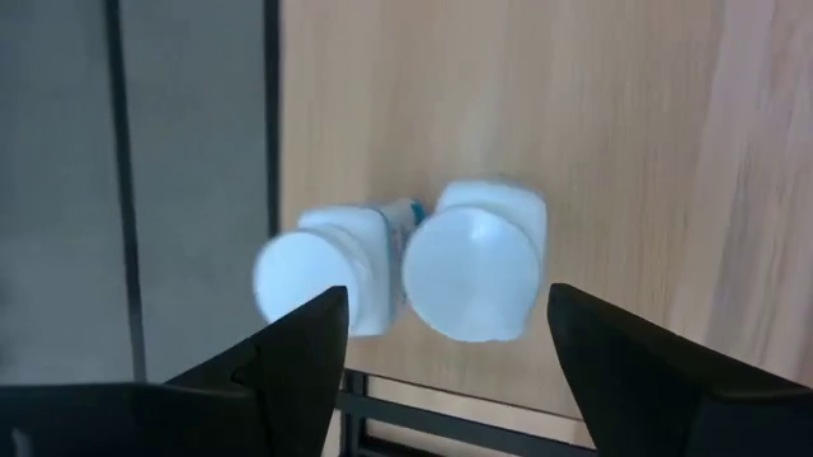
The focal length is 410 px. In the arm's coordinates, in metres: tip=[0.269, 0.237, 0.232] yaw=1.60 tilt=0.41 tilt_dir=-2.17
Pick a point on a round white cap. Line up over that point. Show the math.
Round white cap: pixel (473, 267)
Where the gripper would land: (457, 295)
Offset right in the picture: about 0.004 m
Offset up in the picture: about 0.009 m
Picture right, in the arm's axes = (cos(yaw), sin(yaw)) = (cos(1.60), sin(1.60)) = (-0.029, 1.000)
Picture up, in the arm's axes = (-sin(yaw), cos(yaw)) = (-1.000, -0.029)
Move = offset right * picture right + offset up * picture up = 0.004 * (-0.029, 1.000) + 0.009 * (-1.000, -0.029) = (-0.009, 0.004) m
Goal = tip + move = (0.269, 0.237) + (-0.009, 0.004) = (0.260, 0.241) m
Distance to move = sqrt((-0.009)^2 + 0.004^2) = 0.010 m
Lined up to begin with (within 0.02 m)? 0.010 < 0.02, so yes
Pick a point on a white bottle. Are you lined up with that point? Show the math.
White bottle: pixel (343, 248)
Where the gripper would land: (457, 295)
Offset right in the picture: about -0.035 m
Offset up in the picture: about 0.013 m
Picture right, in the arm's axes = (cos(yaw), sin(yaw)) = (cos(1.60), sin(1.60)) = (-0.029, 1.000)
Picture up, in the arm's axes = (-sin(yaw), cos(yaw)) = (-1.000, -0.029)
Move = offset right * picture right + offset up * picture up = -0.035 * (-0.029, 1.000) + 0.013 * (-1.000, -0.029) = (-0.012, -0.035) m
Goal = tip + move = (0.269, 0.237) + (-0.012, -0.035) = (0.257, 0.202) m
Distance to move = sqrt((-0.012)^2 + (-0.035)^2) = 0.037 m
Lined up (within 0.02 m)? 0.037 >= 0.02, so no
